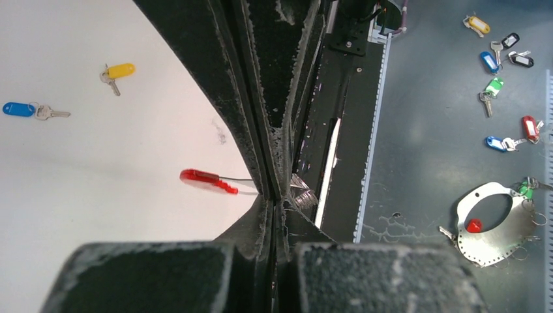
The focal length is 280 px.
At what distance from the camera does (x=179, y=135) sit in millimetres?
480

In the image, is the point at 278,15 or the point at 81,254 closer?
the point at 81,254

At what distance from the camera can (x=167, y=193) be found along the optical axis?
0.458 metres

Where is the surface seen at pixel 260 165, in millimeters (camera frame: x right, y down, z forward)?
(-6, 3, 101)

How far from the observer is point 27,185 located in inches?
17.34

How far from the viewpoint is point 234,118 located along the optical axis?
0.085 metres

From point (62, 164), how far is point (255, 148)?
1.628 ft

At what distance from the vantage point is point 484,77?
0.555 metres

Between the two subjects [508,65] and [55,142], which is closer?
[55,142]

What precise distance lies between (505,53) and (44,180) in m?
0.888

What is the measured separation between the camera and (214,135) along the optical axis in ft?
1.592

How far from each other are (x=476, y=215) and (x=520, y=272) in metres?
0.117

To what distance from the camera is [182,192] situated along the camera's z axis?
0.461m

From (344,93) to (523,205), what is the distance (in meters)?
0.382

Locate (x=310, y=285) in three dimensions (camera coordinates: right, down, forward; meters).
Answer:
(0.004, 0.014, 0.031)

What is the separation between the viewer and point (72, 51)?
493 millimetres

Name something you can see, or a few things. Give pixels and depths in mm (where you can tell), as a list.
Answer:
- blue key [23,109]: 463 mm
- metal plate [492,218]: 493 mm
- red tag [205,180]
- yellow key [119,70]: 491 mm

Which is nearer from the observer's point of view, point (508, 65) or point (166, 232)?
point (166, 232)
